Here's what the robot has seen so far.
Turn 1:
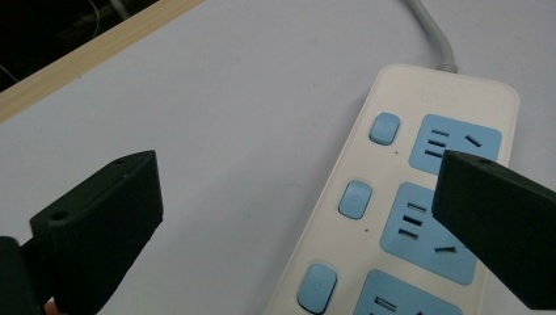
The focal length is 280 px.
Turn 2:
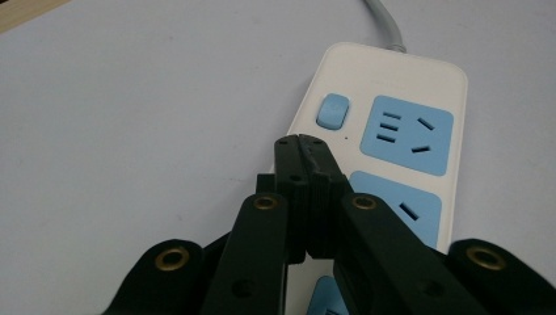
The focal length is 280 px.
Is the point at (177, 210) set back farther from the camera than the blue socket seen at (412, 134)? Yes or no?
Yes.
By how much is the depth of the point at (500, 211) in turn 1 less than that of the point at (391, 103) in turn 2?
6.0 centimetres.
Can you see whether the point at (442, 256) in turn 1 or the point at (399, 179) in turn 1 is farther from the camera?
The point at (399, 179) in turn 1.
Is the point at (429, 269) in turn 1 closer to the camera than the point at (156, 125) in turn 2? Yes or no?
Yes.
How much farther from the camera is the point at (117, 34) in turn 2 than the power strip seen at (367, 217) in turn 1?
9.1 centimetres.
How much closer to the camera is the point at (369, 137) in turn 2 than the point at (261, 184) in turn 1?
5.5 centimetres.
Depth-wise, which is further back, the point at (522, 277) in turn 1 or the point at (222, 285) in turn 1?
The point at (222, 285) in turn 1.
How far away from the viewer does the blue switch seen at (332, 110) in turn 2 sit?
12.9 centimetres.
